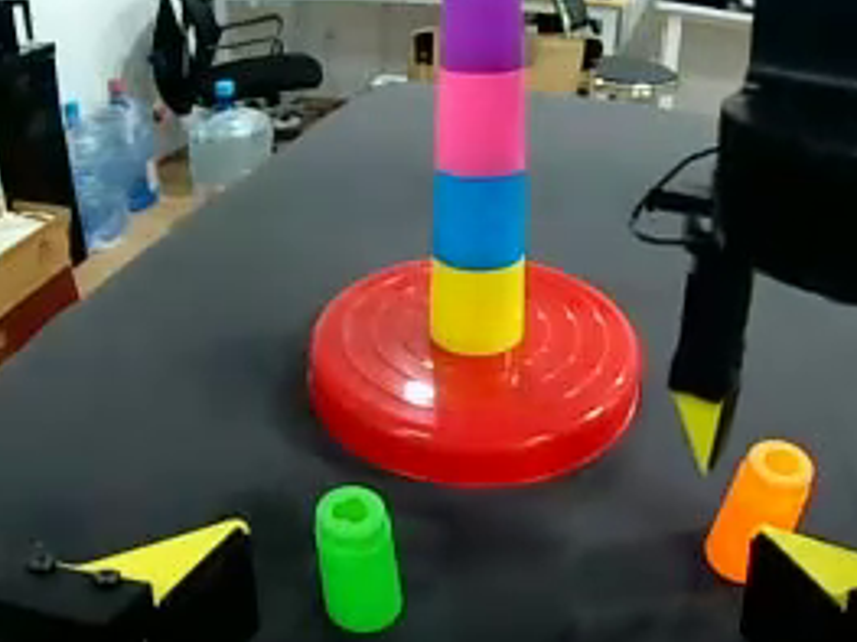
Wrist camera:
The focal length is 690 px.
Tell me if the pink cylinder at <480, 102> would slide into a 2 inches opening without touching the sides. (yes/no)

yes

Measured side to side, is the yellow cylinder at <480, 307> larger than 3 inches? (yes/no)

no

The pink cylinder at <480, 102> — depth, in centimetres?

around 28.3 centimetres

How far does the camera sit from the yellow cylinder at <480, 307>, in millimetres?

around 321 millimetres

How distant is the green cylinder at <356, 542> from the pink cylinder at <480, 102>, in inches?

around 7.1 inches

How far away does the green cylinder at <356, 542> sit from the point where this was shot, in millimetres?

around 201 millimetres

